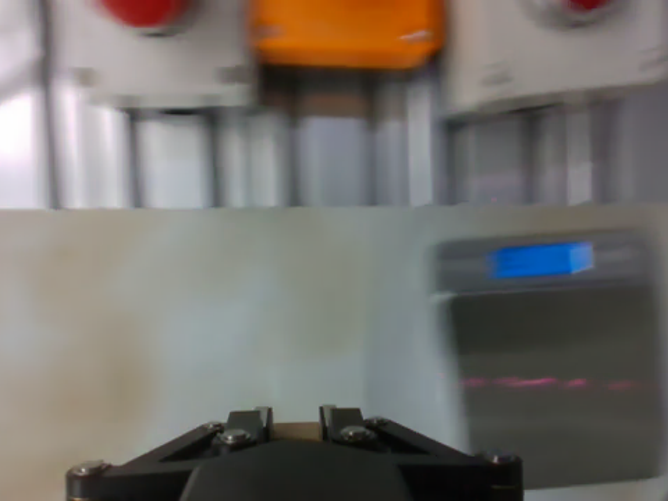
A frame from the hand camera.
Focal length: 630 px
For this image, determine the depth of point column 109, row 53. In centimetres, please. around 23.5 cm
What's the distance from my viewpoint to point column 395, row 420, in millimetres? around 319 mm
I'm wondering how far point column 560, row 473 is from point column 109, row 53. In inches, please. around 11.0 in
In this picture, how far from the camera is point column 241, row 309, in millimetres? around 310 mm
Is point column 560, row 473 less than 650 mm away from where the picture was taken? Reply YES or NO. YES
